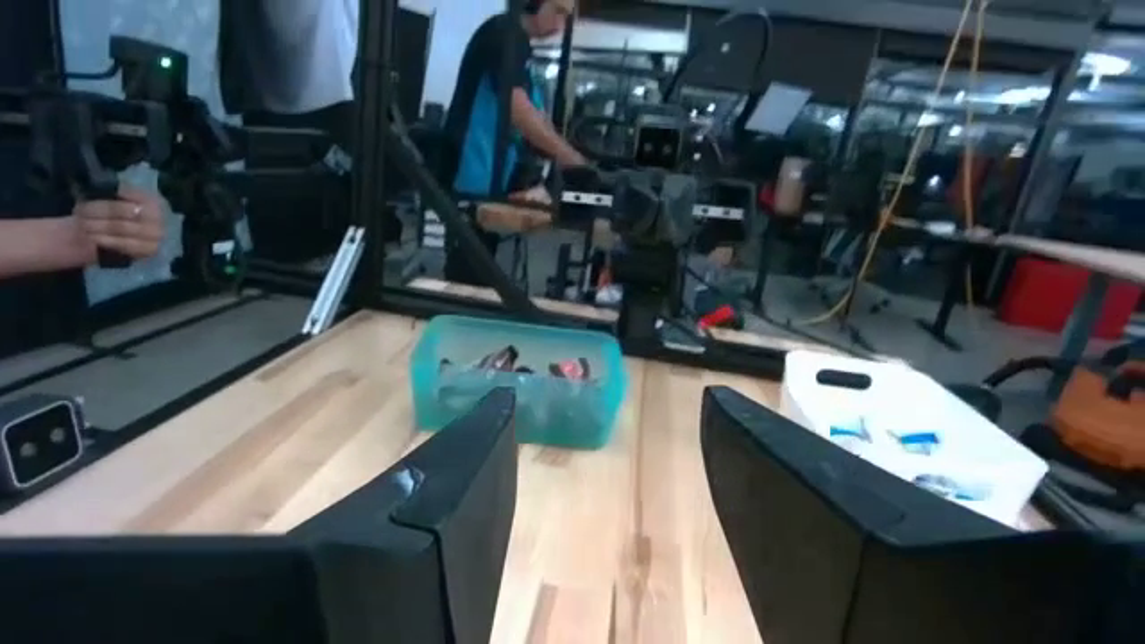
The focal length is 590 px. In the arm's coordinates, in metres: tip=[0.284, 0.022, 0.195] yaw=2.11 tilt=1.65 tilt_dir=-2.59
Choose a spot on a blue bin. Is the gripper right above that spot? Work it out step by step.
Blue bin: pixel (566, 408)
Spot straight below the gripper: below the image
Offset right in the image ~ 0.009 m
Offset up in the image ~ 0.342 m
Image right, in the arm's axes = (cos(yaw), sin(yaw)) = (cos(2.11), sin(2.11)) = (-0.513, 0.858)
Image up, in the arm's axes = (-sin(yaw), cos(yaw)) = (-0.858, -0.513)
Move = offset right * image right + offset up * image up = 0.009 * (-0.513, 0.858) + 0.342 * (-0.858, -0.513) = (-0.298, -0.168) m
Goal = tip + move = (0.284, 0.022) + (-0.298, -0.168) = (-0.014, -0.146) m
Length of the move = sqrt((-0.298)**2 + (-0.168)**2) = 0.342 m
Lined up (within 0.02 m)? 0.342 >= 0.02, so no
